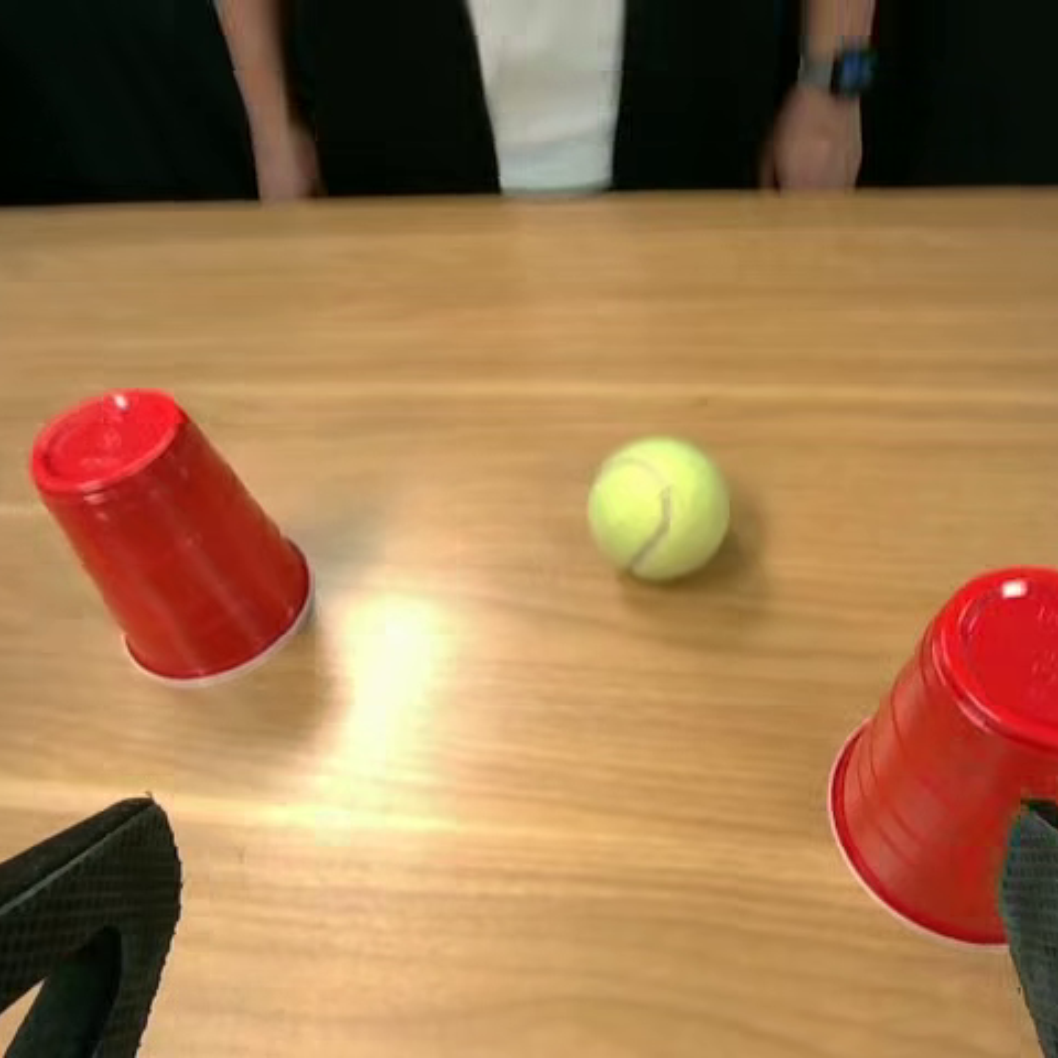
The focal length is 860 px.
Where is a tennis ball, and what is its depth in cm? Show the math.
Position in the image: (657, 501)
Edges: (659, 437), (659, 578)
Apparent size = 578 − 437 = 141 px
Actual size ≈ 6.4 cm
Distance = focal length × actual size ÷ apparent size = 860 × 6.4 ÷ 141 = 39.0 cm
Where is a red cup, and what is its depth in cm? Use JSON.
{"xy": [1030, 693], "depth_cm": 23.5}
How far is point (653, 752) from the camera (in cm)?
35.7
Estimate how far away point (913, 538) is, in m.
0.417
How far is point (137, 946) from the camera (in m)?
0.088
